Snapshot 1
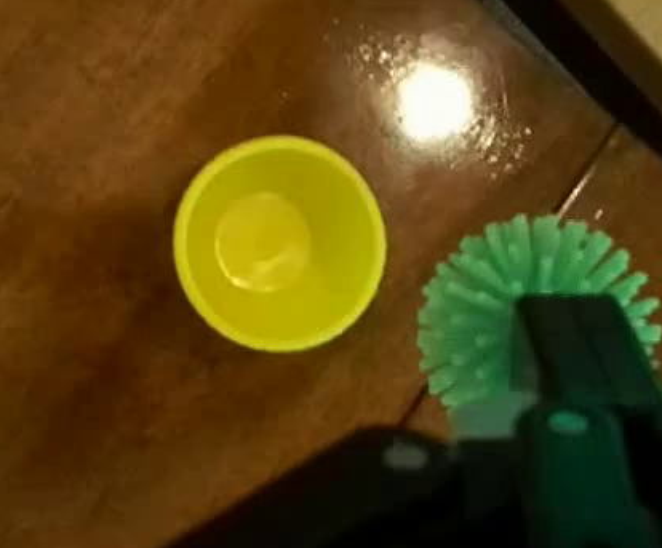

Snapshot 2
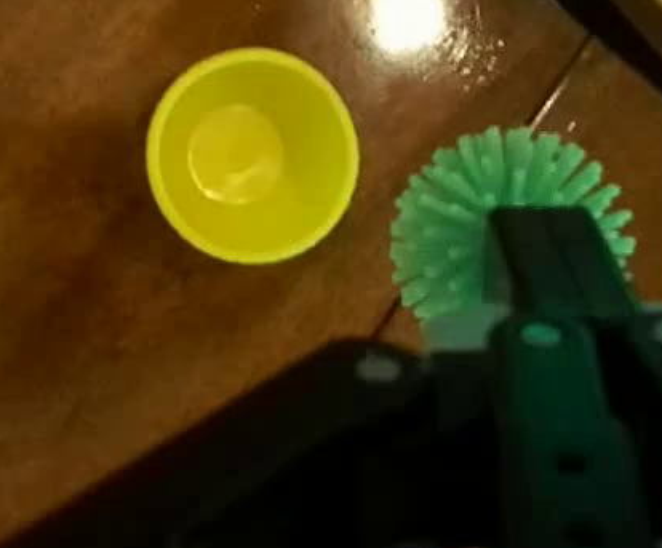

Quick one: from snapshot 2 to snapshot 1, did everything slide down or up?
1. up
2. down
2
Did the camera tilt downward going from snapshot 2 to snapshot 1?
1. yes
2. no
2
